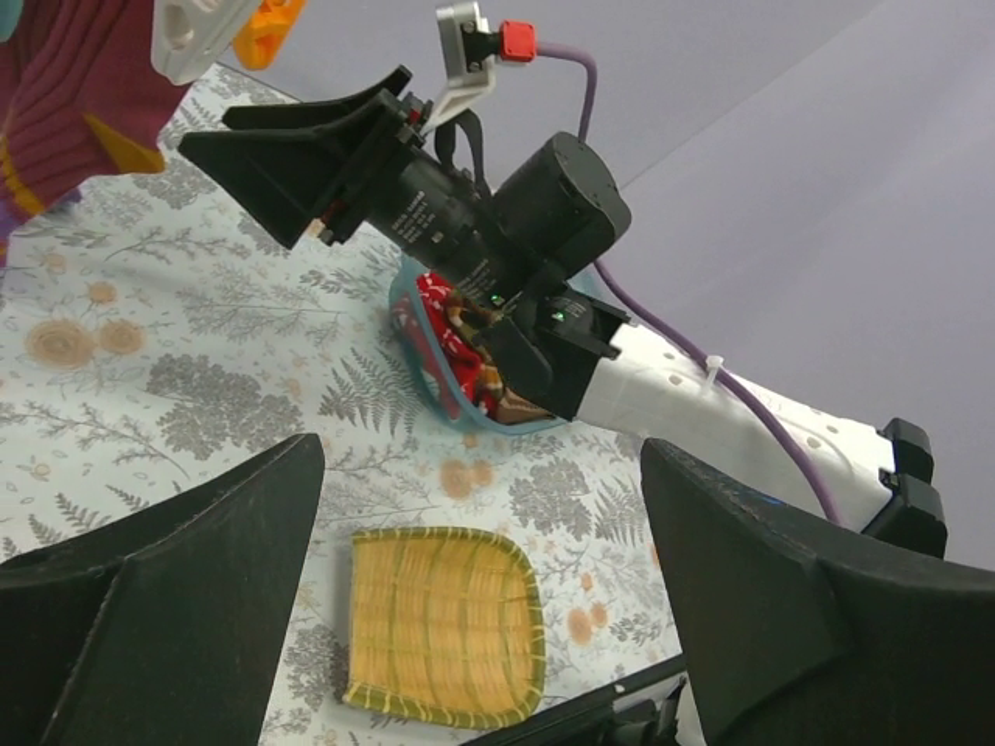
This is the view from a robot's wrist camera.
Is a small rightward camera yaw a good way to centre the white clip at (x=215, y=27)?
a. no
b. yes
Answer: a. no
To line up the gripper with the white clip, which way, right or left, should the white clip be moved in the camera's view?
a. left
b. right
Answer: b. right
